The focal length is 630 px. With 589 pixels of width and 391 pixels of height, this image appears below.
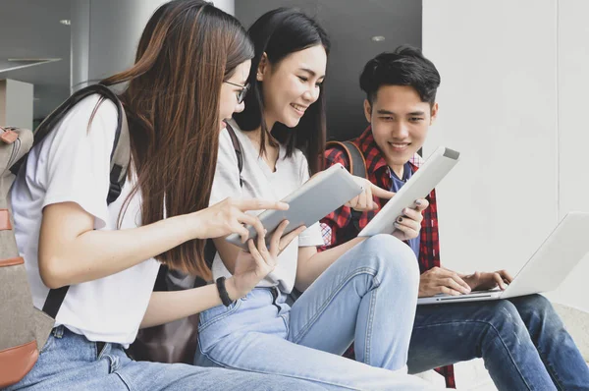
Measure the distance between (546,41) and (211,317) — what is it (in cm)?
282

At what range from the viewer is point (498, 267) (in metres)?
3.46

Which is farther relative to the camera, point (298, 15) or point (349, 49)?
point (349, 49)

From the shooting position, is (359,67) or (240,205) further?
(359,67)

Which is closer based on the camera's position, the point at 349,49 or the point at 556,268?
the point at 556,268

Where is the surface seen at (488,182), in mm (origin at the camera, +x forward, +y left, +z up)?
(3492, -1076, 74)

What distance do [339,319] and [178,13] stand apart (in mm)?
759

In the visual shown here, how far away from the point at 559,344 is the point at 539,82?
2160 mm

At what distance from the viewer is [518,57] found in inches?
137

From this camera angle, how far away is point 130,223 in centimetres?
109

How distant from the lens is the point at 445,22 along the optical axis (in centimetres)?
363

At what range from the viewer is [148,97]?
1106 mm

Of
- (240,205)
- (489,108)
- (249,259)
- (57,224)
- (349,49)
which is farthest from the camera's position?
(349,49)

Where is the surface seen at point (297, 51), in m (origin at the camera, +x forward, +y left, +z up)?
(1.73, -0.01, 0.40)

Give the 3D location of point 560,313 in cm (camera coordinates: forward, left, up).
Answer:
(339, -143, -64)

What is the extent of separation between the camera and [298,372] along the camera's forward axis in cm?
122

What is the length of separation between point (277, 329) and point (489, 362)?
0.60 meters

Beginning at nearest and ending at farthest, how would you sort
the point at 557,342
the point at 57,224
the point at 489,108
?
the point at 57,224
the point at 557,342
the point at 489,108

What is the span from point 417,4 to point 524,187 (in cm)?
241

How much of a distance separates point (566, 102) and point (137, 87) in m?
2.92

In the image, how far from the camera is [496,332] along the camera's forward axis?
5.37ft

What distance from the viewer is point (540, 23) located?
3477 millimetres

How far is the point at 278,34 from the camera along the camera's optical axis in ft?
5.70
